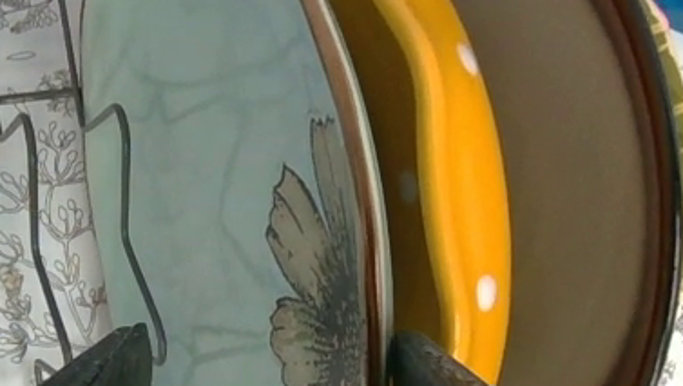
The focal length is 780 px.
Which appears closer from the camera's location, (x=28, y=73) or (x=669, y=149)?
(x=669, y=149)

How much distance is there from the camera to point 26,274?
0.965 feet

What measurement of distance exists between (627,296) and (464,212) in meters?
0.053

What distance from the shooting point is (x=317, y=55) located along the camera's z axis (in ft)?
0.493

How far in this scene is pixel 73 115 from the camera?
1.003 ft

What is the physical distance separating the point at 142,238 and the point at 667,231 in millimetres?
153

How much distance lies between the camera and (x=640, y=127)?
0.552 ft

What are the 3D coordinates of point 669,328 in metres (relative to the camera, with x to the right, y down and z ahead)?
(0.068, 0.029, 0.168)

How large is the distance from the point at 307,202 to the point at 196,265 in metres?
0.064

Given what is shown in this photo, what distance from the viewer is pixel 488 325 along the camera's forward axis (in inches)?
6.07

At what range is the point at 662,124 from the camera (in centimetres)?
16.3

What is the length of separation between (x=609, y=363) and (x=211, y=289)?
0.337 ft

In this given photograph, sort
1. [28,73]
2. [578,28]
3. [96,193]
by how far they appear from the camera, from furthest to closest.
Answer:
[28,73]
[96,193]
[578,28]

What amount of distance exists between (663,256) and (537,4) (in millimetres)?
63

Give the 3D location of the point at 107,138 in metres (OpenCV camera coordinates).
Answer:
(-0.078, -0.018, 0.255)

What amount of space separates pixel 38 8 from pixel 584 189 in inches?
8.83

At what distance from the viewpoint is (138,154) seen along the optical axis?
0.782ft

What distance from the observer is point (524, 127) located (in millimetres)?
188

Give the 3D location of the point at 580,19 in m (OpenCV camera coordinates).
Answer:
(0.051, -0.037, 0.176)

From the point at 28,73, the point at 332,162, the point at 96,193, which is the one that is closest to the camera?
the point at 332,162

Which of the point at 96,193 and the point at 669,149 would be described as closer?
the point at 669,149

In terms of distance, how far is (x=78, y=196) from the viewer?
30.5cm

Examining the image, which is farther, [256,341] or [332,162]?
[256,341]
